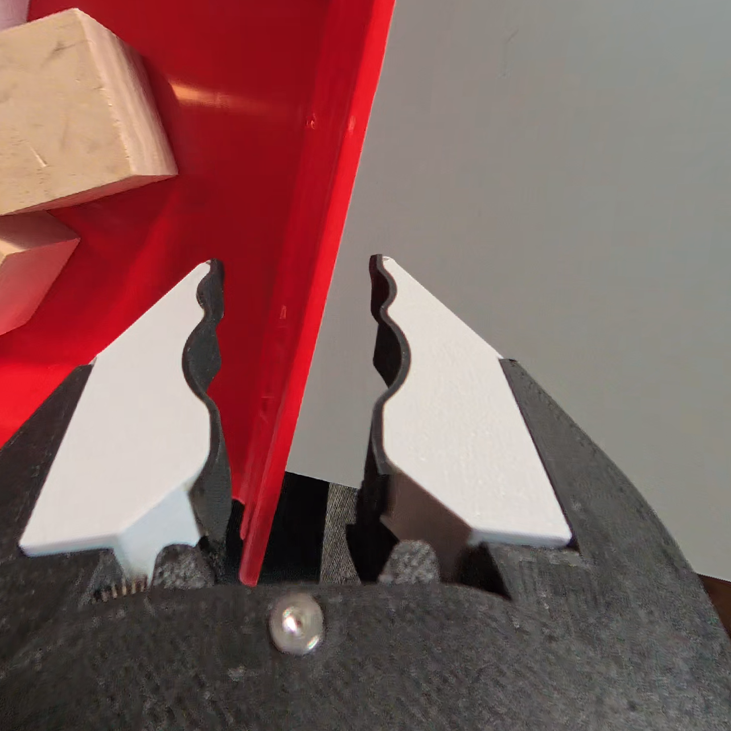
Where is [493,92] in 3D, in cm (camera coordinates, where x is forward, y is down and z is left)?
(18.4, -11.4, -5.2)

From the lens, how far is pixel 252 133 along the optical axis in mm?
176

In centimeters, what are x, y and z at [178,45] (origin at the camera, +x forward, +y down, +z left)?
(16.1, -13.0, 7.5)

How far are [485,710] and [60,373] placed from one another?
0.688ft

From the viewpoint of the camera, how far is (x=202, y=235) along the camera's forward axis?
0.189 metres

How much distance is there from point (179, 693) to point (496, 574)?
0.039 metres

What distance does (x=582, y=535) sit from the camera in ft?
0.233

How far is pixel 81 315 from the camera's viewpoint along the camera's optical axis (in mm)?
195

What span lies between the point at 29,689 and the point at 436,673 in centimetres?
4.1

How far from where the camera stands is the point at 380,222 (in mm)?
198

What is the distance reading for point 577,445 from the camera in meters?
0.083

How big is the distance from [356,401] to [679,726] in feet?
0.580

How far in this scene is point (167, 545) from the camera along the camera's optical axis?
69 millimetres

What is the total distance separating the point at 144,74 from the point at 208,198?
53mm

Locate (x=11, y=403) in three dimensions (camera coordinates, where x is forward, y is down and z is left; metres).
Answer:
(0.170, 0.014, 0.143)

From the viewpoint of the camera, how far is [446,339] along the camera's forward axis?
0.338 feet

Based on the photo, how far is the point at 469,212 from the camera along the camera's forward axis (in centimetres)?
20.1
